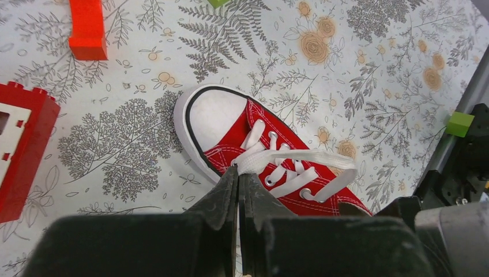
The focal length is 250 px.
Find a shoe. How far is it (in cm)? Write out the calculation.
Position in the image: (231, 133)
Endpoints: (175, 105), (338, 204)
Apparent span = √((338 − 175)² + (204 − 105)²) = 191 px
True span ≈ 16.6 cm
Distance = focal length × true span / apparent span = 250 × 16.6 / 191 = 21.7 cm
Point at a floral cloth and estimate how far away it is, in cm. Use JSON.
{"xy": [358, 66], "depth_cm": 34.4}
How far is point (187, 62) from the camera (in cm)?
26.3
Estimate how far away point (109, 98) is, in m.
0.231
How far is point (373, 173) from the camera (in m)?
0.318
